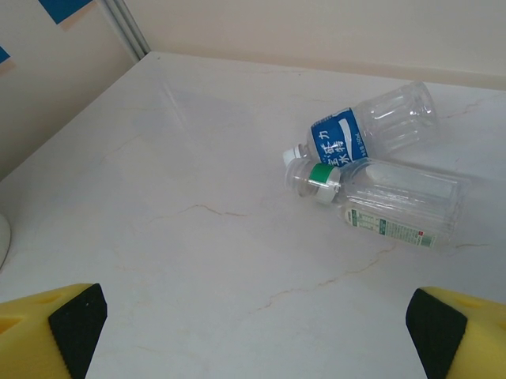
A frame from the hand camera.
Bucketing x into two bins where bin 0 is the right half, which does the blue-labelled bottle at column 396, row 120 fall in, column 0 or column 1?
column 0

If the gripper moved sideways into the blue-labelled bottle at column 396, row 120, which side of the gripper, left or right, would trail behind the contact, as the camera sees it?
left

